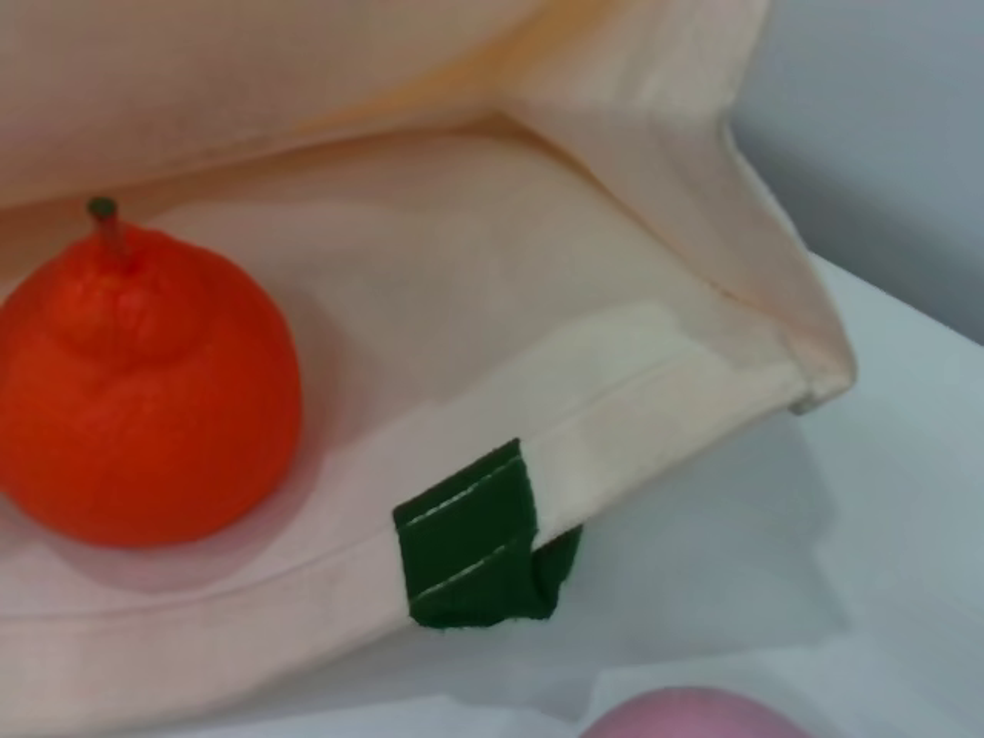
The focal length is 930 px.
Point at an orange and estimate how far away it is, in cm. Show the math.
Position in the image: (139, 398)
Opposite edges: (151, 231), (151, 546)
Size in pixels = 546 - 231 = 315 px
Physical size ≈ 8.6 cm
Distance = focal length · physical size / size in pixels = 930 · 8.6 / 315 = 25.4 cm
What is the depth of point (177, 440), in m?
0.246
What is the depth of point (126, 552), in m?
0.265
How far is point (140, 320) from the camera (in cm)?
23.8
